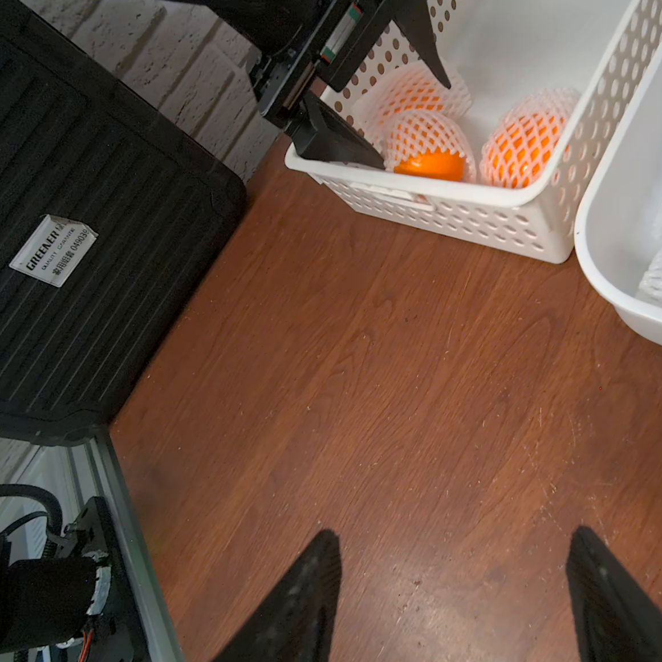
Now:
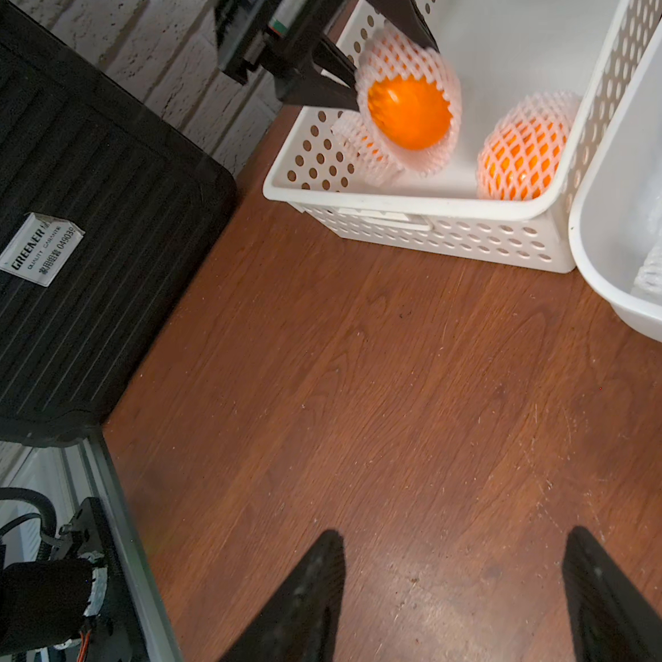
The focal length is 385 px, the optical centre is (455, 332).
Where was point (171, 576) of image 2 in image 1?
[175, 576]
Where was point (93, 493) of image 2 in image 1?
[99, 493]
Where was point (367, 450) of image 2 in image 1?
[371, 452]
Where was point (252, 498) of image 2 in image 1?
[257, 498]
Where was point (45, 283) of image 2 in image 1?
[58, 283]
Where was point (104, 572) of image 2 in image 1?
[107, 571]
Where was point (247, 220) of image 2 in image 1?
[256, 226]
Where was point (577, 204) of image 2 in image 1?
[583, 208]
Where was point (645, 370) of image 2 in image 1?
[650, 375]
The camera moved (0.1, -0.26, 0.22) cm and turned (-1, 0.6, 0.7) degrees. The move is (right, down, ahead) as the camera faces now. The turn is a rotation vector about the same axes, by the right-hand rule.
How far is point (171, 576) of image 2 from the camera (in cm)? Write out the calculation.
Match in image 1: (175, 576)
Lens distortion: small, but non-square pixels can throw off triangulation
Estimated depth ≈ 32.8 cm
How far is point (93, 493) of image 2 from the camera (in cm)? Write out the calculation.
Match in image 1: (99, 493)
Lens distortion: small, but non-square pixels can throw off triangulation
Estimated depth ≈ 42.1 cm
